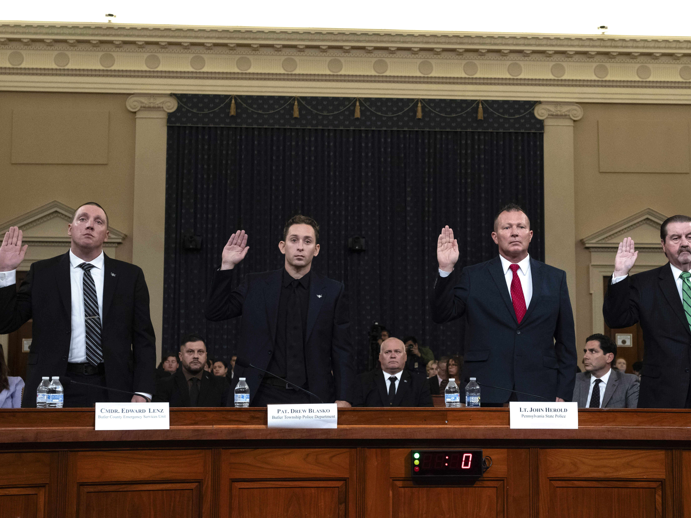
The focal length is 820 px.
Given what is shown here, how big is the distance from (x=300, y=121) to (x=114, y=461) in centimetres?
903

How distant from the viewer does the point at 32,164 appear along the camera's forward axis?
1106cm

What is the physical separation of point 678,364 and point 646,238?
8.24 metres

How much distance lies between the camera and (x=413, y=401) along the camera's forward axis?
544 centimetres

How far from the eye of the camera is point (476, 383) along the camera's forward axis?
3134 millimetres

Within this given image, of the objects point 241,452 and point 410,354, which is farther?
point 410,354

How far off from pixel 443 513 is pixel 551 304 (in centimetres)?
105

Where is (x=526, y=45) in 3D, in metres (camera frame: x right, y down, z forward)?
(2.46, -2.90, 11.09)

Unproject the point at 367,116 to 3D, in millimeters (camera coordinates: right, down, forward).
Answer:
(302, -1968, 11316)

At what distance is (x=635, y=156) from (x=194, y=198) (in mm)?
6110

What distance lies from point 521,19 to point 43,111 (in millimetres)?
6725

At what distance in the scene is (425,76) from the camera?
11248 millimetres

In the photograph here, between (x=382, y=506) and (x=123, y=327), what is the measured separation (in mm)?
1397

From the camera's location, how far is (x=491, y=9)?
11.6m

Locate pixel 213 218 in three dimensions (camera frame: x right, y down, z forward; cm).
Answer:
(-178, -54, 1114)

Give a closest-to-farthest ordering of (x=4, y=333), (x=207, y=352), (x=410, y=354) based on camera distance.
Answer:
1. (x=4, y=333)
2. (x=207, y=352)
3. (x=410, y=354)

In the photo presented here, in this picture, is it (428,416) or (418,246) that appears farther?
(418,246)

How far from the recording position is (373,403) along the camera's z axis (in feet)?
18.1

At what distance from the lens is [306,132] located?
11.4 metres

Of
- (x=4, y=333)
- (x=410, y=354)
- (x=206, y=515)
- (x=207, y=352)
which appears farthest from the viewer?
(x=410, y=354)

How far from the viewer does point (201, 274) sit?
35.9ft

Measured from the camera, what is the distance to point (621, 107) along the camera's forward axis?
11376 mm
